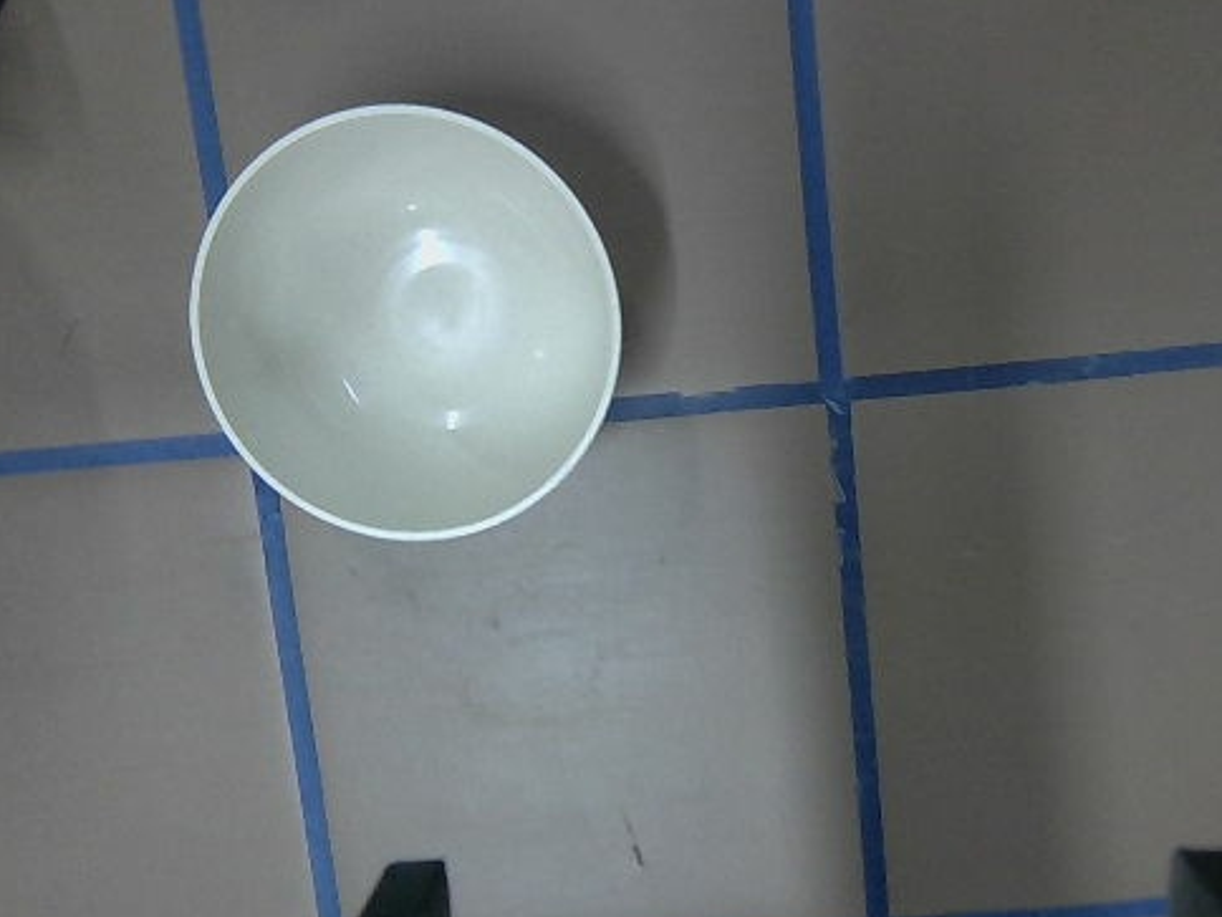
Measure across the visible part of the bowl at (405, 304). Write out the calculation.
Real size ≈ 15.2 cm
Opposite edges: (405, 107), (405, 539)
Apparent size = 539 - 107 = 432 px
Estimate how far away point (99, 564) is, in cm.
49.3
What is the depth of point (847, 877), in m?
0.515
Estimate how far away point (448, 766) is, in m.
0.507
